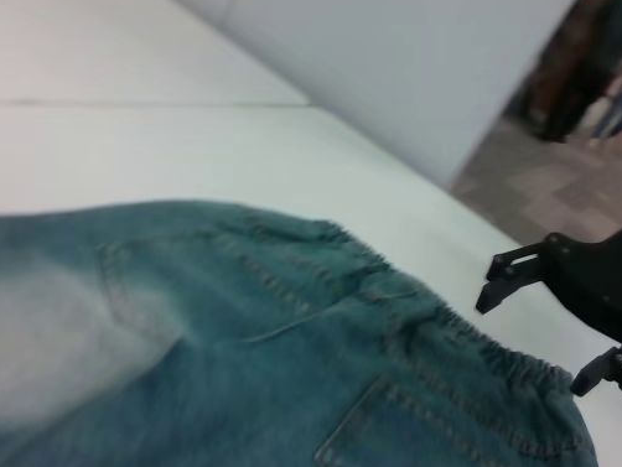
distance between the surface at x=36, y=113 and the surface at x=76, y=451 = 0.332 meters
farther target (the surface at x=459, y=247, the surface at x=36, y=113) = The surface at x=459, y=247
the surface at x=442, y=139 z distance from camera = 0.929 meters
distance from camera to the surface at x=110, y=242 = 0.452 meters
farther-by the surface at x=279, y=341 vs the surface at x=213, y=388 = 0.078 meters
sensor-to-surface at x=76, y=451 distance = 0.297 meters
